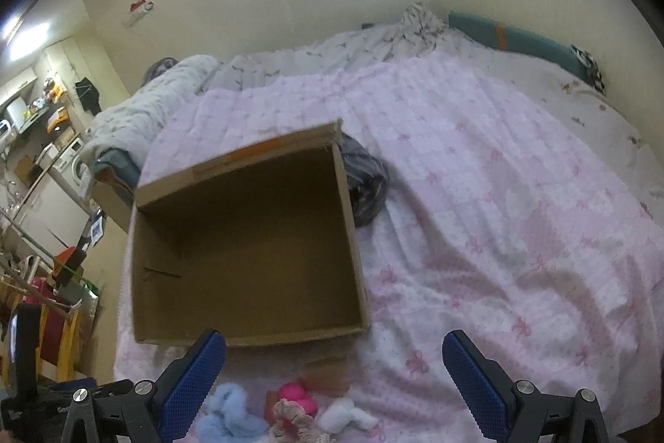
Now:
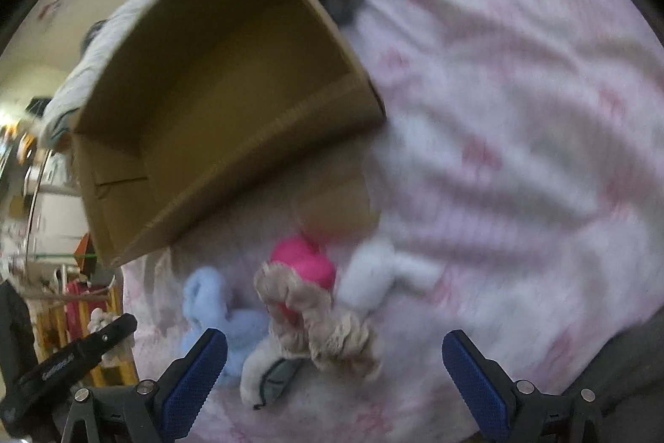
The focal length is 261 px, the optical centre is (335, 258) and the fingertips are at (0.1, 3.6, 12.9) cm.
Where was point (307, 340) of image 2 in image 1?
[294, 442]
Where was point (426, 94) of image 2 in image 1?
[398, 314]
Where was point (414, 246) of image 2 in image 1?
[366, 405]
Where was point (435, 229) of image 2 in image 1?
[380, 399]
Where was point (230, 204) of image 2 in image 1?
[255, 348]
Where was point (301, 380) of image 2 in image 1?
out of view
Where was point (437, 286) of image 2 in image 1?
[374, 428]
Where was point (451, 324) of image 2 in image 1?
out of view
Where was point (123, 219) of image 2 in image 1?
[158, 308]
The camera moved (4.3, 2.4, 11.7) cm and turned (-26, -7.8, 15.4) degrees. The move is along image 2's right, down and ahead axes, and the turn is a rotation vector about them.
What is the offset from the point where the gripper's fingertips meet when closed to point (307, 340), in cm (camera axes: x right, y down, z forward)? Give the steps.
In image 1: (294, 442)
Lens distortion: too large to triangulate
Depth by eye ≈ 14.4 cm
Right of the camera ≈ -1.6 cm
Down from the camera ≈ 4.7 cm
Offset = (right, down, depth) - fingertips = (-1.6, 4.7, 14.4) - (0.1, 3.6, 12.9) = (-1.7, 1.1, 1.5) cm
Would closing now pinch that exact spot? maybe
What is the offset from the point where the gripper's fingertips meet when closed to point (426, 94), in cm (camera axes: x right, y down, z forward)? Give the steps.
In image 1: (398, 314)
Lens distortion: too large to triangulate
Depth by eye ≈ 14.1 cm
Right of the camera ≈ 6.0 cm
Down from the camera ≈ -10.9 cm
Offset = (right, down, depth) - fingertips = (6.0, -10.9, 14.1) - (0.1, 3.6, 12.9) = (5.9, -14.5, 1.2) cm
Would closing now pinch that exact spot? no
